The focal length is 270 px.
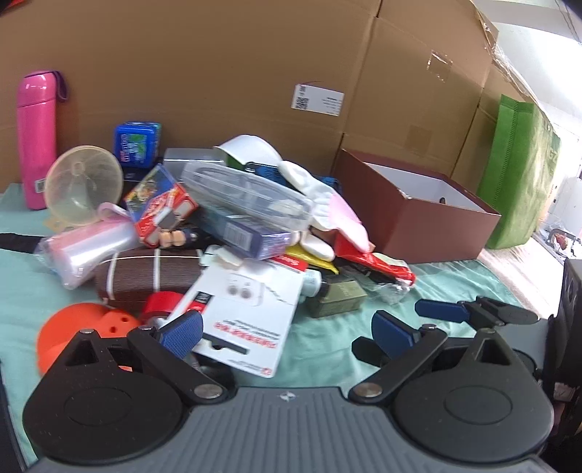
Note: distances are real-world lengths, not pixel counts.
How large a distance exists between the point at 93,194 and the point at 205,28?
24.6 centimetres

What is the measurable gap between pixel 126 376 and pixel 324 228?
220 millimetres

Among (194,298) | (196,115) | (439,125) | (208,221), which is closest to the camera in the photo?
(194,298)

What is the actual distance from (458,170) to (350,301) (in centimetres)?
50.3

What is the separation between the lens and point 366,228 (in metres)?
0.360

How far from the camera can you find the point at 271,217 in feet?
0.745

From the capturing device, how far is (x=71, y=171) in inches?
7.46

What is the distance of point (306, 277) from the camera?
0.222m

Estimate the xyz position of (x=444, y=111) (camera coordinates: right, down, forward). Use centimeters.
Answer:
(31.1, -27.0, 42.1)

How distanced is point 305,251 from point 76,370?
222mm

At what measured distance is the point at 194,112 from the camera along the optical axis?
31.6cm

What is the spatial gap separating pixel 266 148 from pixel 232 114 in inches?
3.28

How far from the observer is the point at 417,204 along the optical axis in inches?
11.55

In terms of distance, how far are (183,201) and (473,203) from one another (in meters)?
0.512

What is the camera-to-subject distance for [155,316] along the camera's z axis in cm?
16.1

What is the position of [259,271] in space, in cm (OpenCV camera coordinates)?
(-2.3, 1.9, 21.1)

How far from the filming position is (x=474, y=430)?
38 mm

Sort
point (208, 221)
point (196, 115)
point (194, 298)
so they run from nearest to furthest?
point (194, 298) → point (208, 221) → point (196, 115)

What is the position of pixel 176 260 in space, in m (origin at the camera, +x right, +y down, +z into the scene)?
(-0.092, 0.011, 0.208)

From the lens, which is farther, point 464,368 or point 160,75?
point 160,75

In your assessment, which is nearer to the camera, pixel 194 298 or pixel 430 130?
pixel 194 298

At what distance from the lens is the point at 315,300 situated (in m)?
0.238

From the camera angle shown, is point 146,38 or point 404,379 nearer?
point 404,379
